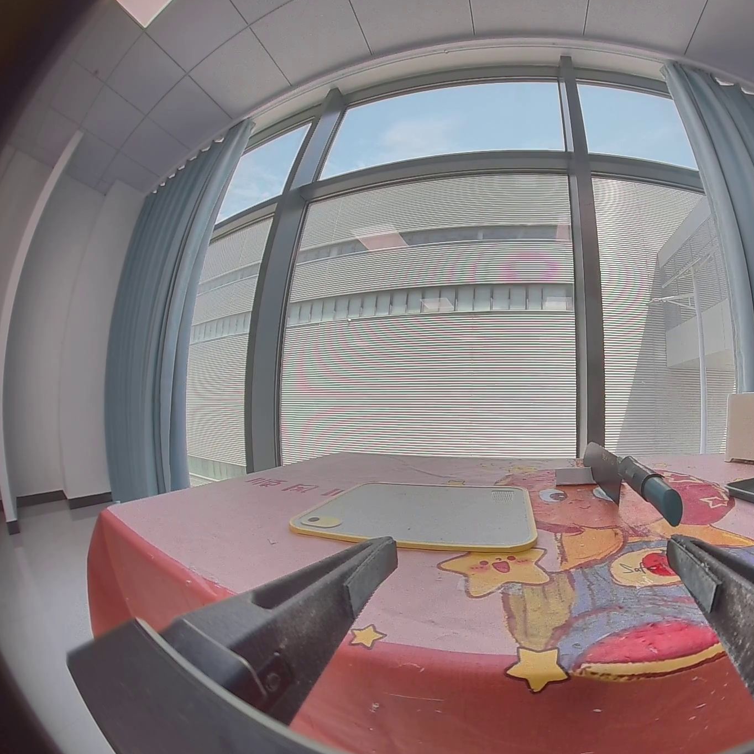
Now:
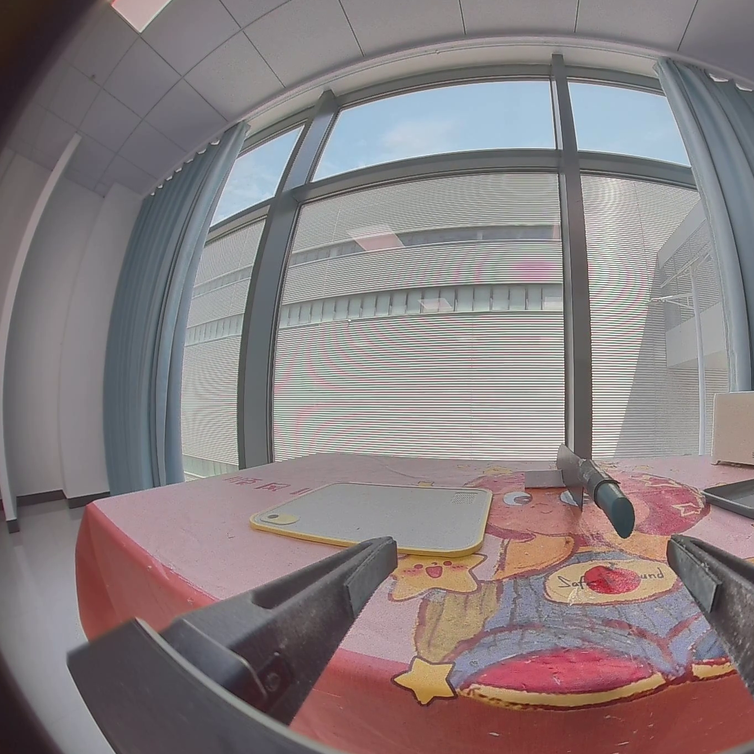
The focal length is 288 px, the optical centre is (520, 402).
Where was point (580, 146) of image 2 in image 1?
[588, 148]
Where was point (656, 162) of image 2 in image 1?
[658, 164]
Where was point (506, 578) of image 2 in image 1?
[572, 568]
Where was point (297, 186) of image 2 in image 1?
[304, 184]
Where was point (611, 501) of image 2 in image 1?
[661, 493]
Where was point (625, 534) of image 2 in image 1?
[675, 523]
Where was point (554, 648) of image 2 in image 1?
[640, 624]
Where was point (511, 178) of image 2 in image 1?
[522, 180]
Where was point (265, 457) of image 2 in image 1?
[273, 458]
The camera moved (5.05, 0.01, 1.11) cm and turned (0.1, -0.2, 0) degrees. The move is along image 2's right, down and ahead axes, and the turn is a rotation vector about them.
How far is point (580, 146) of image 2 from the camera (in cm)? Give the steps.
Match in image 1: (588, 148)
Lens distortion: too large to triangulate
Depth ≈ 102.3 cm
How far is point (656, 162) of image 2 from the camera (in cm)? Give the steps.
Match in image 1: (658, 164)
Lens distortion: too large to triangulate
Depth ≈ 97.2 cm
